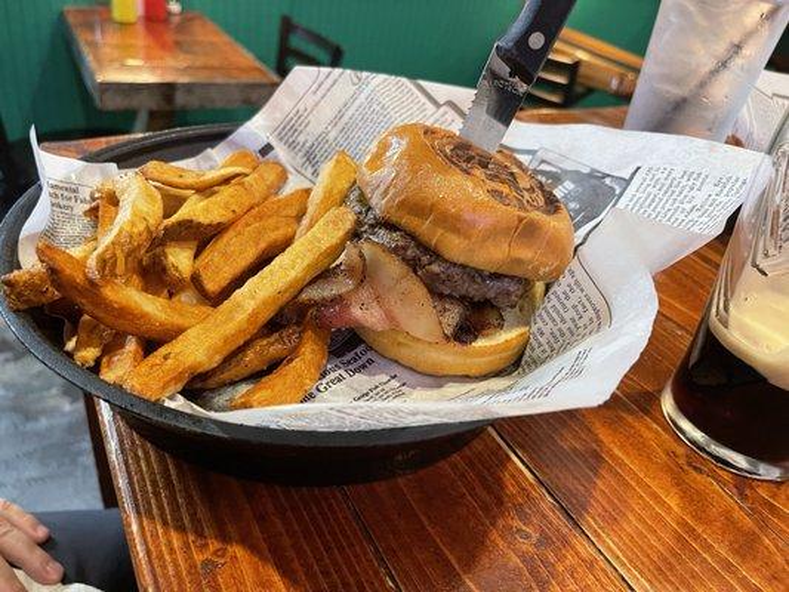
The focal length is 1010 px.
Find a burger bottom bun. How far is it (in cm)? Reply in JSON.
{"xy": [461, 352], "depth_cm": 46.1}
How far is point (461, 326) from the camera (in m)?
0.474
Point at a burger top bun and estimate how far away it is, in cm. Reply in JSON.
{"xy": [468, 203], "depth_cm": 45.1}
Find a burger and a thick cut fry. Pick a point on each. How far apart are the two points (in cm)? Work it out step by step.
Burger: pixel (446, 252), depth ~ 46.0 cm
Thick cut fry: pixel (243, 311), depth ~ 42.7 cm
Difference across the image ~ 9.2 cm
Depth difference = 46.0 - 42.7 = 3.3 cm
Total distance = sqrt(difference across the image**2 + depth difference**2) = sqrt(9.2**2 + 3.3**2) = 9.8 cm
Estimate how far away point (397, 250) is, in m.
0.466
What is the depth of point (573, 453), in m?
0.453
